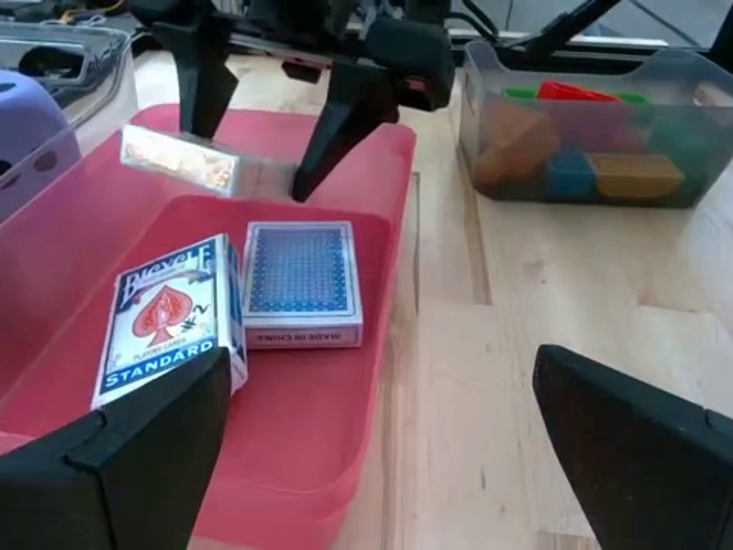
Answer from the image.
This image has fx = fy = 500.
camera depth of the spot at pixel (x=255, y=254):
28.9 centimeters
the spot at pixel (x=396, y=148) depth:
32.8 centimeters
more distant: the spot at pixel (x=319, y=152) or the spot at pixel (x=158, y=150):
The spot at pixel (x=319, y=152)
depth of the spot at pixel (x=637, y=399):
8.0 centimeters
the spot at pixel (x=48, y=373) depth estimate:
23.9 centimeters
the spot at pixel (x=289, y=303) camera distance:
25.8 centimeters
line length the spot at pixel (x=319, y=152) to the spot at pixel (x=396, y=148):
8.3 centimeters
